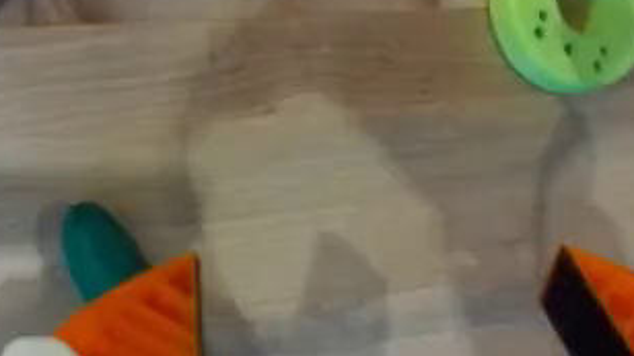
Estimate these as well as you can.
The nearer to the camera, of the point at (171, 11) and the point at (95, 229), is the point at (95, 229).
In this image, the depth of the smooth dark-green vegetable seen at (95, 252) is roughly 285 mm.
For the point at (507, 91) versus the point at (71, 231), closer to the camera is the point at (71, 231).
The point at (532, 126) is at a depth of 416 mm.
